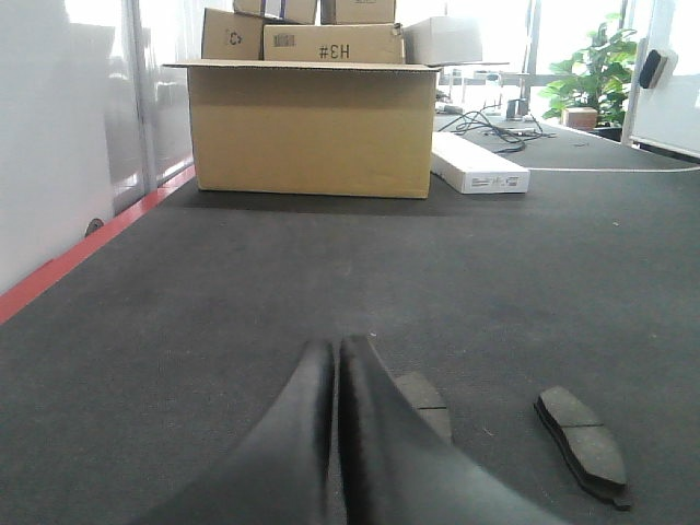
(1) In this photo, does the point at column 631, row 316 lie less than 100 cm from the point the shot was taken from? (yes/no)
Solution: Yes
(2) Looking at this photo, is the point at column 234, row 396 farther from the camera than the point at column 100, row 505? (yes/no)
Solution: Yes
(3) Who's closer to the camera, the point at column 463, row 41 or the point at column 231, row 188?
Solution: The point at column 463, row 41
(4) Tell me the distance from the viewpoint to the point at column 196, row 136. Measure in centimetres.
Solution: Roughly 101.5 cm
